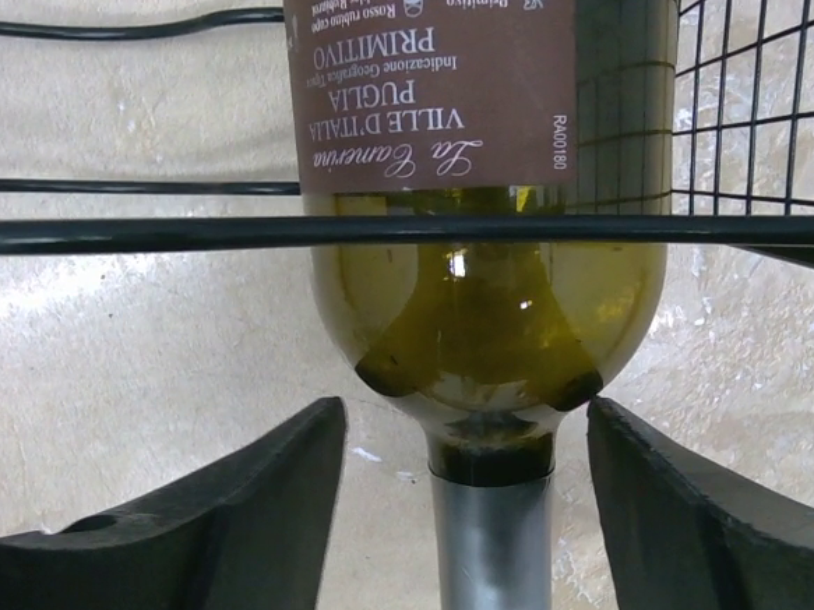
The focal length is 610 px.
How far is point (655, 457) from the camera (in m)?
0.103
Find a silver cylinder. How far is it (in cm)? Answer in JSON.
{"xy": [493, 518], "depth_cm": 11.7}
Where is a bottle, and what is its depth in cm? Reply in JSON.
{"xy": [485, 99], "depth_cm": 8.6}
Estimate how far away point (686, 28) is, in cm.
16.9
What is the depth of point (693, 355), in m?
0.197
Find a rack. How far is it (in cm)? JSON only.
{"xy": [796, 228], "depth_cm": 6.7}
